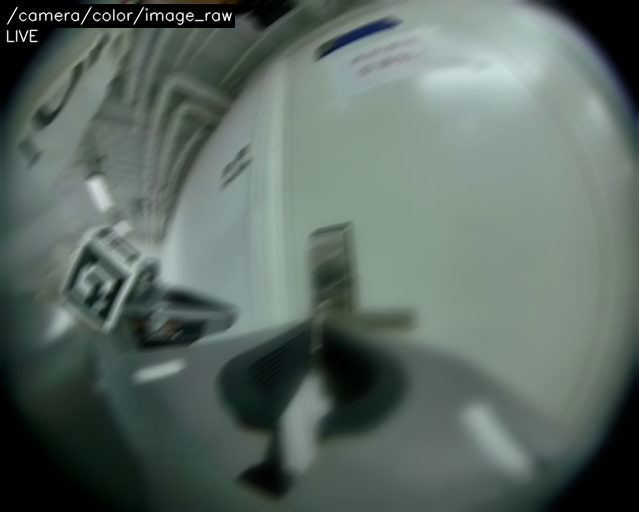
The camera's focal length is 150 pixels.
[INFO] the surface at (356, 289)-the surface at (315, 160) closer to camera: The surface at (356, 289).
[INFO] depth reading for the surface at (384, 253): 19.5 cm.
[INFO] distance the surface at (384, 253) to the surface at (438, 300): 9.3 cm.
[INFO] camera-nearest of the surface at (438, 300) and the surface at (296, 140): The surface at (438, 300).
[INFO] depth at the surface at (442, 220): 15.4 cm.
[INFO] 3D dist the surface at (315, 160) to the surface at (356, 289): 24.2 cm.
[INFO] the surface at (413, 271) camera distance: 17.4 cm.
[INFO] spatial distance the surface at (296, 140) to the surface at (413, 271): 34.7 cm.
